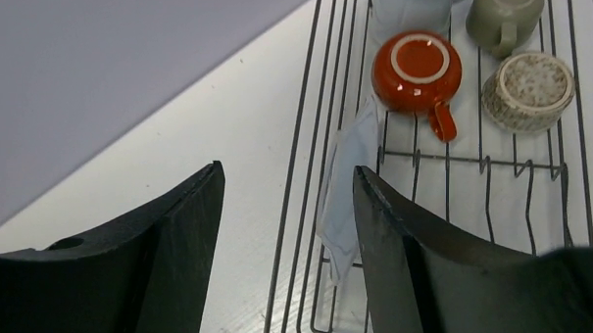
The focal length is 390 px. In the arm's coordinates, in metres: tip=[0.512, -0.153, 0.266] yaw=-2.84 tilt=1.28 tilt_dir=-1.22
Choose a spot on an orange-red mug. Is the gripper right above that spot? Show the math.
Orange-red mug: pixel (418, 71)
Spot straight below the gripper: (342, 242)
Gap right in the picture ≈ 0.077 m
Gap up in the picture ≈ 0.137 m
Picture right, in the arm's axes = (cos(yaw), sin(yaw)) = (cos(-2.84), sin(-2.84)) = (-0.955, -0.297)
Picture up, in the arm's axes = (-sin(yaw), cos(yaw)) = (0.297, -0.955)
Move = gap right × picture right + gap up × picture up = 0.077 × (-0.955, -0.297) + 0.137 × (0.297, -0.955) = (-0.033, -0.154) m
New position = tip + move = (0.512, -0.153) + (-0.033, -0.154) = (0.479, -0.307) m
Length of the move = √((-0.033)² + (-0.154)²) = 0.157 m
Lined up (within 0.02 m)? 0.157 ≥ 0.02, so no
